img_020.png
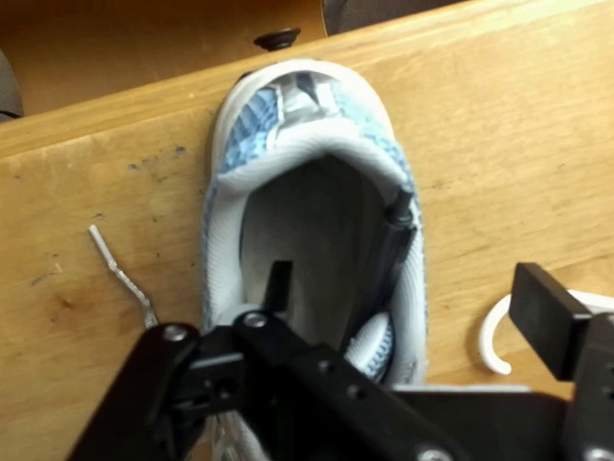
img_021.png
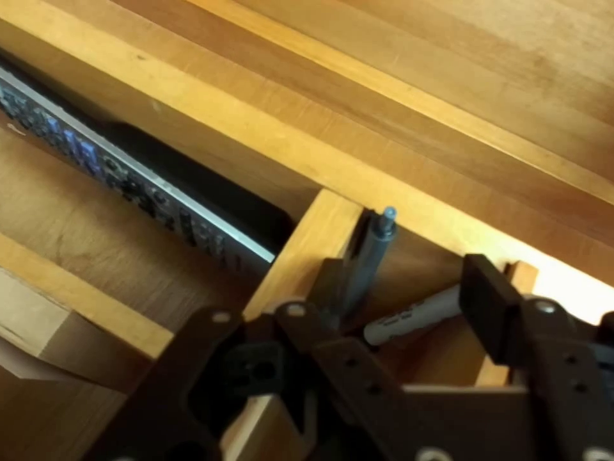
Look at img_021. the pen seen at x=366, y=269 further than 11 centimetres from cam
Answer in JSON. {"estimate": true}
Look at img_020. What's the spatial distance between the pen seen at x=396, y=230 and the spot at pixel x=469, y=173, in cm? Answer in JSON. {"estimate_cm": 11.6}
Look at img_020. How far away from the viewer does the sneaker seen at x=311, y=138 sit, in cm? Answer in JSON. {"estimate_cm": 14.2}
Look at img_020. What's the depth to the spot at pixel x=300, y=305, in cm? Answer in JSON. {"estimate_cm": 24.4}
